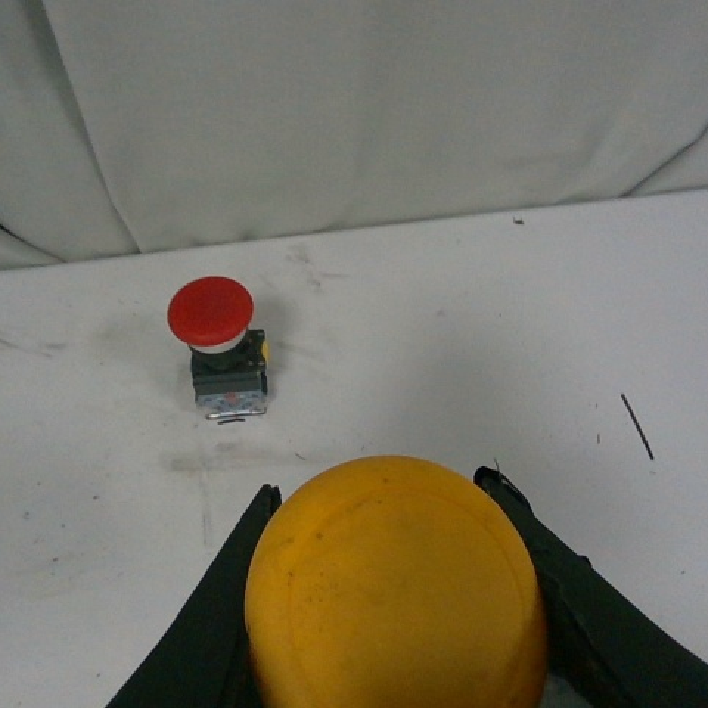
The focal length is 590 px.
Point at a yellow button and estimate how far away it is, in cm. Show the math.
Position in the image: (396, 596)
Endpoints: (248, 581), (536, 581)
Apparent size = 536 - 248 = 288 px
True size: about 3.5 cm
Distance from the camera = focal length * true size / apparent size = 590 * 3.5 / 288 = 7.2 cm
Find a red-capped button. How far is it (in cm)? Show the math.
Position in the image: (211, 310)
Endpoints: (168, 311), (252, 311)
Apparent size = 252 - 168 = 84 px
True size: about 3.7 cm
Distance from the camera = focal length * true size / apparent size = 590 * 3.7 / 84 = 26.0 cm
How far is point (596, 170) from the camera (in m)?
0.355
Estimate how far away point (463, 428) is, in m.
0.301
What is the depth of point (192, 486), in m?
0.291
